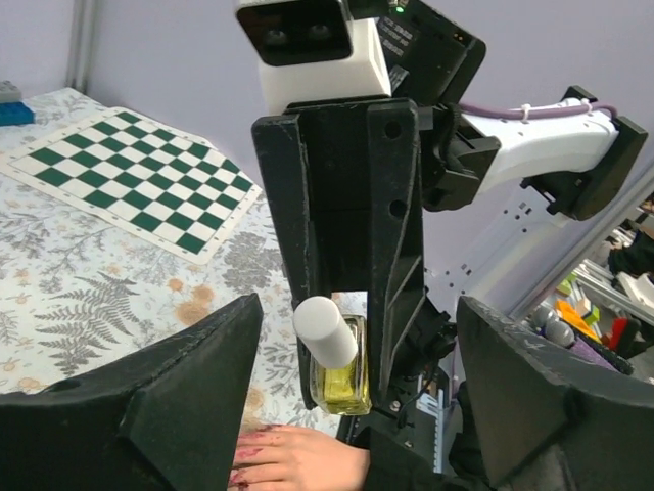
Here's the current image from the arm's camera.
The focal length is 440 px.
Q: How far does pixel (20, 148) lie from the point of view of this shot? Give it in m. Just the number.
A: 0.709
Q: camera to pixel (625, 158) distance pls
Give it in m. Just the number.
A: 0.429
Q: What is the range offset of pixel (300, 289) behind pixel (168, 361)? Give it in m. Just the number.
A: 0.097
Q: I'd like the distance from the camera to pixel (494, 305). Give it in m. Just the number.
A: 0.941
